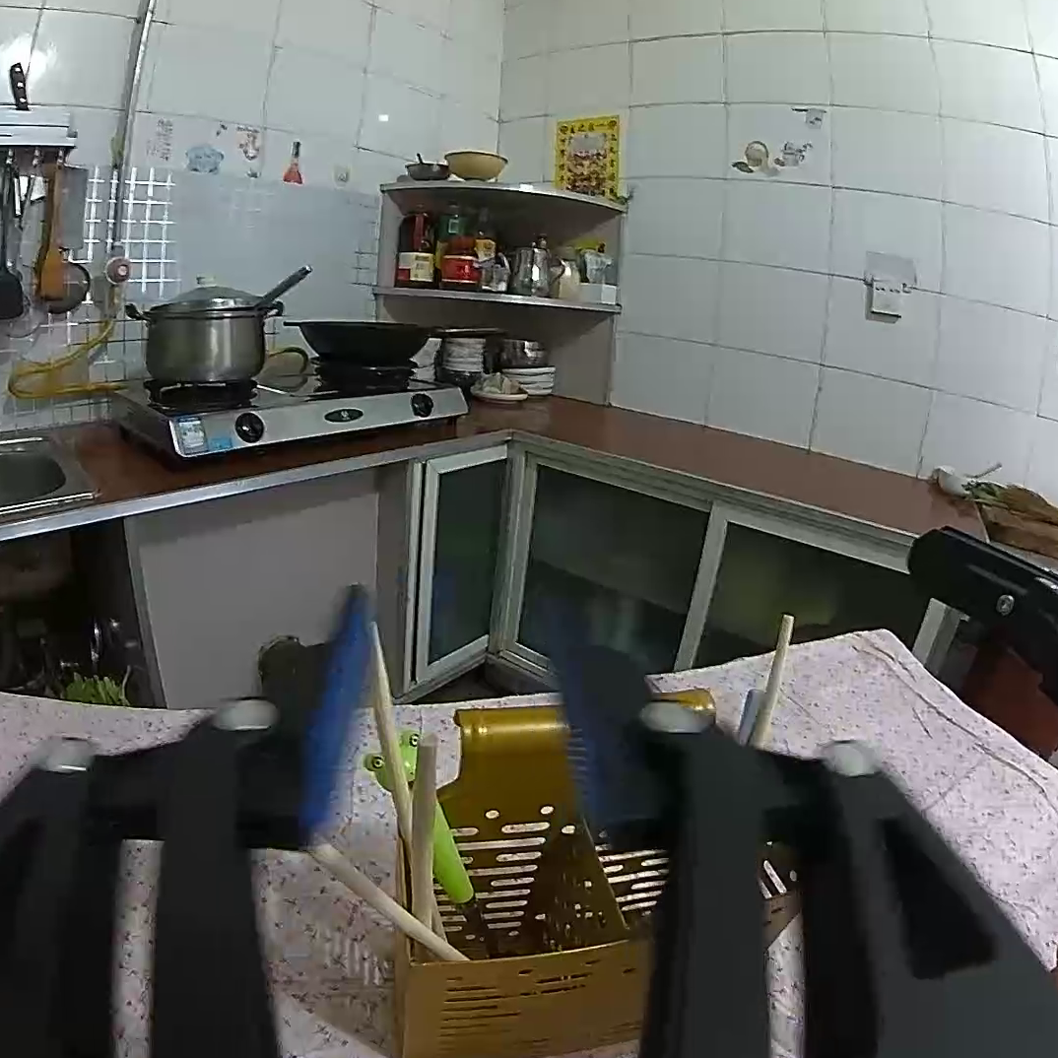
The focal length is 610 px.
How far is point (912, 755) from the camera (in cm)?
34.8
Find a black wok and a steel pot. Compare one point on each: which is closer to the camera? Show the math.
Black wok: pixel (349, 343), depth ≈ 131.5 cm
Steel pot: pixel (207, 339), depth ≈ 102.9 cm
Compare the depths: 102.9 < 131.5
Answer: steel pot
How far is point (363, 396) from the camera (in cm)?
120.5
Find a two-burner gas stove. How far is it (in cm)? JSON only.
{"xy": [190, 424], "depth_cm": 92.3}
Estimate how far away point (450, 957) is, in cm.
13.6
